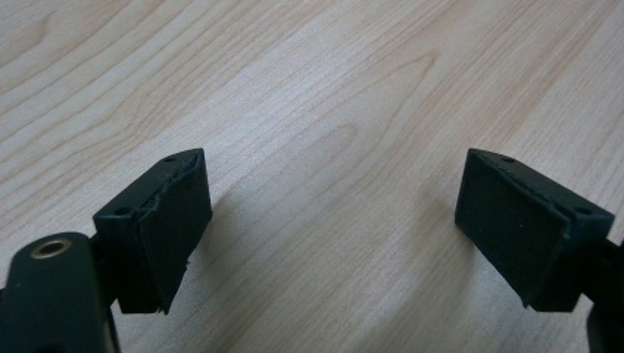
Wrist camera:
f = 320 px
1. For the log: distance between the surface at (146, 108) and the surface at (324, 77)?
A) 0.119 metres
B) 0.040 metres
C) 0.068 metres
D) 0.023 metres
C)
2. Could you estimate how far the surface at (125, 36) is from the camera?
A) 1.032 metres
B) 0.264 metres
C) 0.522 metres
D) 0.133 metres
D)
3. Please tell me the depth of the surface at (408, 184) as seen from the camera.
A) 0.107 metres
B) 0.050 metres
A)
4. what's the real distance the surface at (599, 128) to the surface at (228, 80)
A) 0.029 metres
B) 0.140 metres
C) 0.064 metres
B)
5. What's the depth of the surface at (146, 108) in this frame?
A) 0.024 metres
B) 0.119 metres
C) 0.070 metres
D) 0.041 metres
B)
